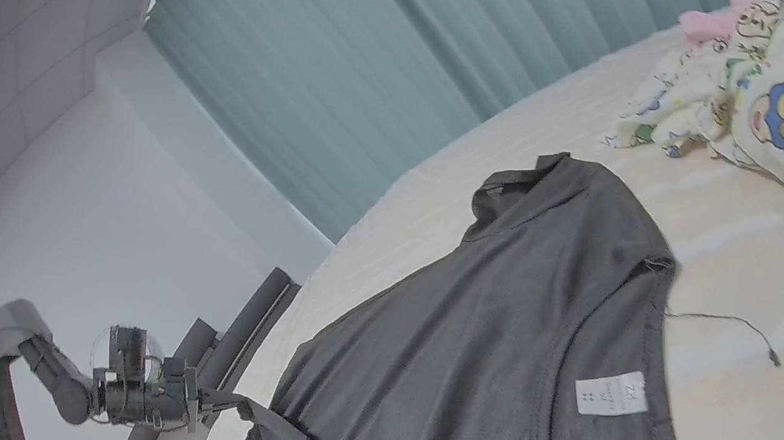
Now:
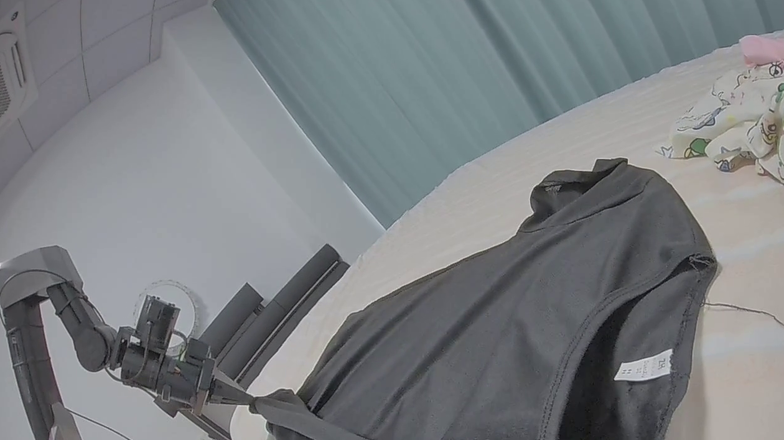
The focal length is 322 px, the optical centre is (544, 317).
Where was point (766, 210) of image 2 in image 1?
[724, 198]
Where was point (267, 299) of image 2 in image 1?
[222, 332]
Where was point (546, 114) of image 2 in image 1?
[488, 113]
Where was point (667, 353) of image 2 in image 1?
[636, 377]
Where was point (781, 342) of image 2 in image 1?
[758, 351]
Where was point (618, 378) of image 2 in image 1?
[582, 408]
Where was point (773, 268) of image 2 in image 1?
[739, 264]
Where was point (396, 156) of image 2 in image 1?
[338, 169]
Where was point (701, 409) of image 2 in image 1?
[678, 438]
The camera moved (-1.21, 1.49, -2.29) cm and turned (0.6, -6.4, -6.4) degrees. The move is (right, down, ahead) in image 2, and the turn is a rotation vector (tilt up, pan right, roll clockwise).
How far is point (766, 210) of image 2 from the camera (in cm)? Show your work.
Match in image 1: (724, 198)
Lens distortion: too large to triangulate
Estimated depth: about 20.3 cm
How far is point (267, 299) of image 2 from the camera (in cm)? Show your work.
Match in image 1: (222, 332)
Lens distortion: too large to triangulate
Estimated depth: about 184.9 cm
